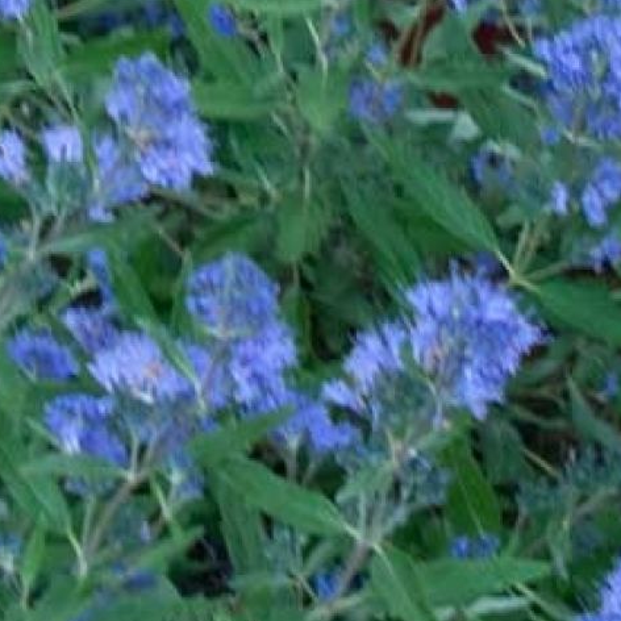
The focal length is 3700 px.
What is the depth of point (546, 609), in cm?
111.1
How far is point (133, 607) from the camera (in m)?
1.015
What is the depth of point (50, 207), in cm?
101.3
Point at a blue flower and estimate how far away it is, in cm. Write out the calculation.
Location: (437, 353)
Opposite edges: (329, 401), (524, 315)
Apparent size = sqrt((524 - 329)^2 + (401 - 315)^2) = 213 px
True size ≈ 5.7 cm
Distance from the camera = focal length * true size / apparent size = 3700 * 5.7 / 213 = 99.0 cm
